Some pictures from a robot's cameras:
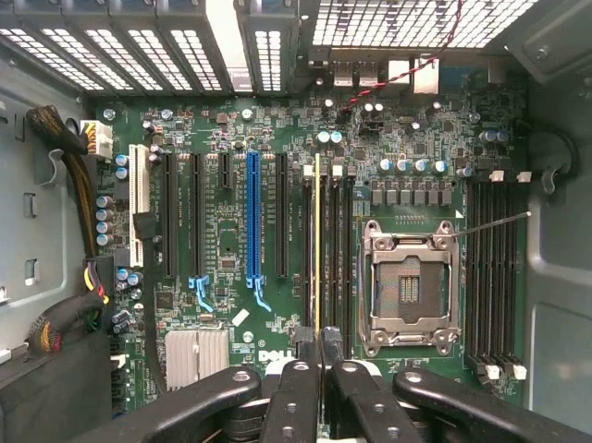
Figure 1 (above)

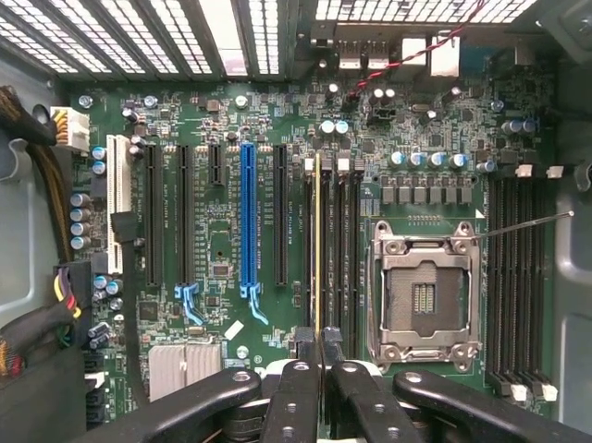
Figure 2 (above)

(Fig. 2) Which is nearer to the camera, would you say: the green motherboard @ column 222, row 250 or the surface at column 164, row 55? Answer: The surface at column 164, row 55.
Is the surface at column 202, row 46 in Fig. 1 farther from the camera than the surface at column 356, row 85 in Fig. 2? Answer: No.
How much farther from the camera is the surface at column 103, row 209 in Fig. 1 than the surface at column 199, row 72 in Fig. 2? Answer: 1.5 inches.
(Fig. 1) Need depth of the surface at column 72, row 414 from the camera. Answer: ~7.9 inches.
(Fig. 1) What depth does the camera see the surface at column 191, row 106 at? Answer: ~10.5 inches.
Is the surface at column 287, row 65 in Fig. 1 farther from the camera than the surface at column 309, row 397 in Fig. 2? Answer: Yes.
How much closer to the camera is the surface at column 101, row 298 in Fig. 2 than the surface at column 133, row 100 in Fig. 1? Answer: 1.5 inches.
